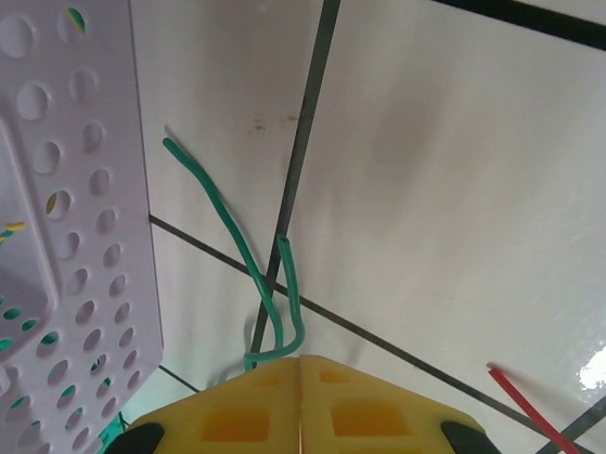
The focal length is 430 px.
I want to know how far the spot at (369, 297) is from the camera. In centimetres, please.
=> 13.4
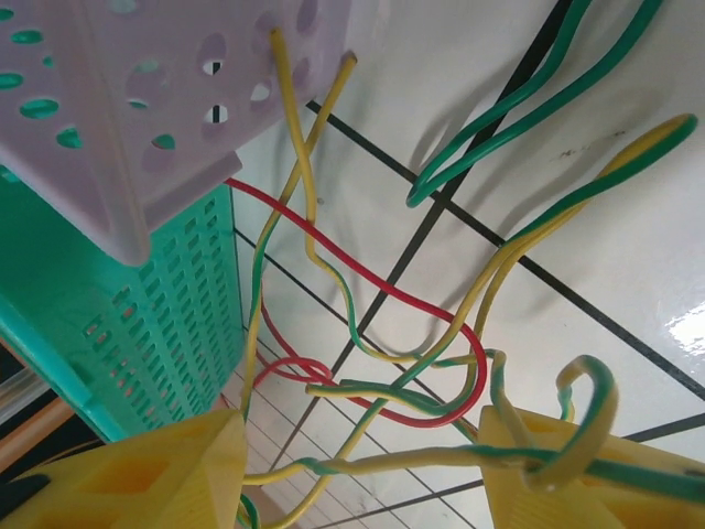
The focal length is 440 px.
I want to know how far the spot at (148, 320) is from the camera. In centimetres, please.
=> 17.1
